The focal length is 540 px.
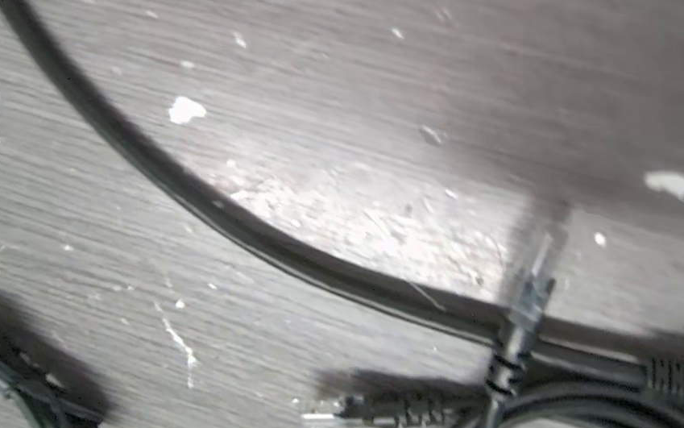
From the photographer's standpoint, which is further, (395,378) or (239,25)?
(395,378)

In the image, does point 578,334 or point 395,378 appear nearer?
point 578,334

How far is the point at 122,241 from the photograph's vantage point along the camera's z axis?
0.630 ft

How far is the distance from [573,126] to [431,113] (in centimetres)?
3.7

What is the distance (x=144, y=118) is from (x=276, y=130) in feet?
0.142

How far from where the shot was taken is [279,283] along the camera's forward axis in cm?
17.8

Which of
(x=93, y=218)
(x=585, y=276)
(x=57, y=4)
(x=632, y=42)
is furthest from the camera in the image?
(x=93, y=218)

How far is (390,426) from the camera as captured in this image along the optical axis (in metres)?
0.178

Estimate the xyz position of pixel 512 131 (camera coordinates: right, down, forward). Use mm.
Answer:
(45, -20, 138)

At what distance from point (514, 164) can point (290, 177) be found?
0.214ft

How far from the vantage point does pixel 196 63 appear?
0.526ft

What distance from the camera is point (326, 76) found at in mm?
149

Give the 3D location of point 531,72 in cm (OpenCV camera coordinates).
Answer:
(4.8, -3.4, 13.1)

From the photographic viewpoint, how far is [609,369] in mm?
145

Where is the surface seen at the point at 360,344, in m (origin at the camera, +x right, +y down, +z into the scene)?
(0.007, 0.038, 0.176)

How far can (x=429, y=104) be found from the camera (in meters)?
0.143

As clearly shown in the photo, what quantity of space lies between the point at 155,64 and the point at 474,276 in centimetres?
11.1

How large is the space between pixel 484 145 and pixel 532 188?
0.017 m

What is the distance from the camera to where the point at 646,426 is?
5.75 inches

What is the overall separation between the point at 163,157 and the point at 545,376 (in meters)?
0.131

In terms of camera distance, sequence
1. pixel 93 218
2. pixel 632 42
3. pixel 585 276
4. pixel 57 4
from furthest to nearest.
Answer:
pixel 93 218 > pixel 57 4 > pixel 585 276 > pixel 632 42

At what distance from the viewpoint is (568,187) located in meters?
0.138

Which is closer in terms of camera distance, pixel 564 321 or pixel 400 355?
pixel 564 321
